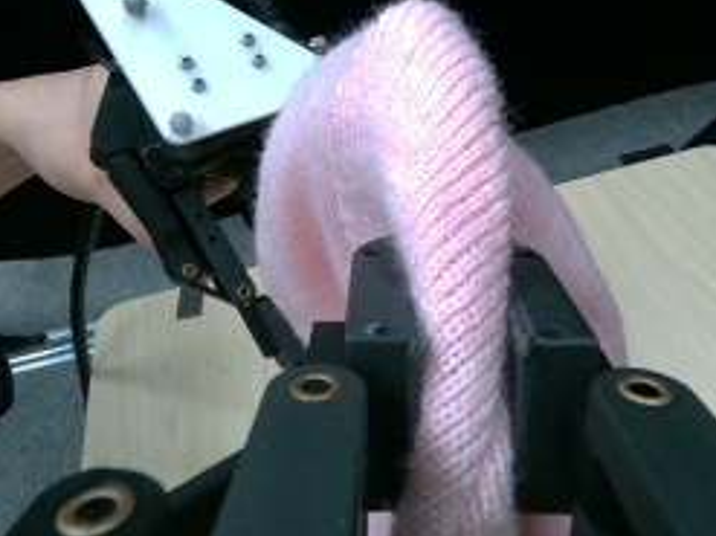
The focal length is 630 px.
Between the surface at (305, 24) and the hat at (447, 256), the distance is 1.029 m.
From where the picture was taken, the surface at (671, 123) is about 1.525 m away.
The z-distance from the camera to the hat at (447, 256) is 0.082 m.
